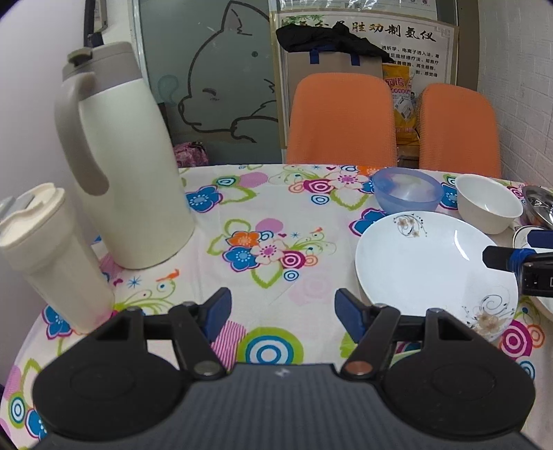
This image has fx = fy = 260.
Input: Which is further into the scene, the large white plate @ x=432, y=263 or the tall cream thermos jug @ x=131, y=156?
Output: the large white plate
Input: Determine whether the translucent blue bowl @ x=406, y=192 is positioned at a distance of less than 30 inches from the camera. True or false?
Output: true
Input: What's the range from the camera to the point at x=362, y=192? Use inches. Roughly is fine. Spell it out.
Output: fifteen inches
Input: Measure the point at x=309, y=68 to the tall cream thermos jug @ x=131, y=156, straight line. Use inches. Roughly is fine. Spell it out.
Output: thirty-nine inches
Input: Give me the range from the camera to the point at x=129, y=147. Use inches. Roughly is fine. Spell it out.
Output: eight inches
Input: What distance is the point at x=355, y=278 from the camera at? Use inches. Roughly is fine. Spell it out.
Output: ten inches
